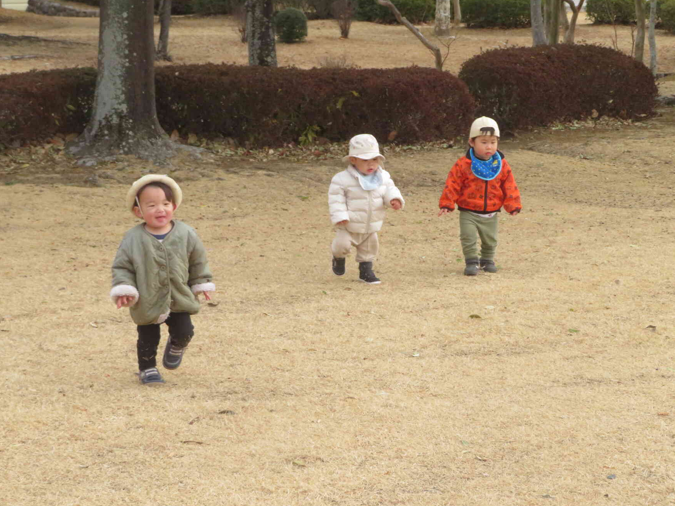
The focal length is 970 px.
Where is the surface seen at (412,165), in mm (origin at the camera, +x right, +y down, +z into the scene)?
(892, -1051, 11598)

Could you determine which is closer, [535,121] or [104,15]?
[104,15]

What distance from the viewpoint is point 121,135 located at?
36.2ft

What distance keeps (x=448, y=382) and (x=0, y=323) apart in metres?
2.68

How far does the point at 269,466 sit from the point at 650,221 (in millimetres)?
6007

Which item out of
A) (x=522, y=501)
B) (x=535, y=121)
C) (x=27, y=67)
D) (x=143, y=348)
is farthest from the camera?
(x=27, y=67)

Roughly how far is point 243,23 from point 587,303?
71.2ft

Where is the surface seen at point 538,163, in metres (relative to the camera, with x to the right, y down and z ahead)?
(2.46, -1.09, 11.86)

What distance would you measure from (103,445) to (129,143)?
24.6ft

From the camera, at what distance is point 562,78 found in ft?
46.5

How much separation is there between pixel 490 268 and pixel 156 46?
1833 centimetres

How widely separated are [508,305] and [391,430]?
7.19 feet

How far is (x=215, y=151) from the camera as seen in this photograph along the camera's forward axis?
11.7 meters

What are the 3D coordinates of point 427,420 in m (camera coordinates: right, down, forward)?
(0.39, 0.73, 4.25)

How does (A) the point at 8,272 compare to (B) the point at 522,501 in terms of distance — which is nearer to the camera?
(B) the point at 522,501

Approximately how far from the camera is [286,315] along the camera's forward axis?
593 centimetres

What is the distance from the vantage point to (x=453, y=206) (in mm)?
6830

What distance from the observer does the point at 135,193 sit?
13.9ft

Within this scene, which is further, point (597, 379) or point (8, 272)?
point (8, 272)

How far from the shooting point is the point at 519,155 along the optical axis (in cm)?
1236

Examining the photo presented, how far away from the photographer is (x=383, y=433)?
4097mm

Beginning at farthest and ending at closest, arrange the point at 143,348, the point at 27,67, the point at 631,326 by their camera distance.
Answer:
the point at 27,67, the point at 631,326, the point at 143,348

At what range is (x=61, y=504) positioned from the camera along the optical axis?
341cm
